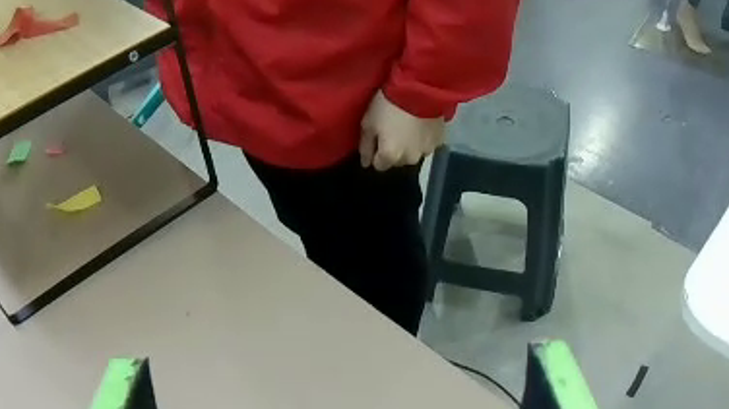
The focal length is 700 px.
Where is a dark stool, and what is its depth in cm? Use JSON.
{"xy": [507, 150], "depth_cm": 129.3}
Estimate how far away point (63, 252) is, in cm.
55.7
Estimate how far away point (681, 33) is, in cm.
225.5
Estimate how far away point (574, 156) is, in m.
1.877
